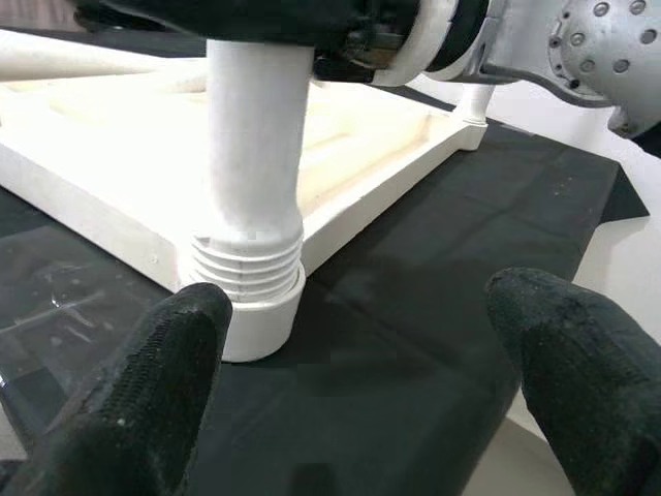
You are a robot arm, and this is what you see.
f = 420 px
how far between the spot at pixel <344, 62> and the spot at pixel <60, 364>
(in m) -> About 0.182 m.
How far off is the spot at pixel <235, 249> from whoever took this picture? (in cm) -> About 16.7 cm.
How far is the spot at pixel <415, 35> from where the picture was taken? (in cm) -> About 14.9 cm.
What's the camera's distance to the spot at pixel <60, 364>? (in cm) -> About 18.9 cm.
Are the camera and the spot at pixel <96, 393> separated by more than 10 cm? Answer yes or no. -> No.
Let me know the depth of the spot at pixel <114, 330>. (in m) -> About 0.210 m.
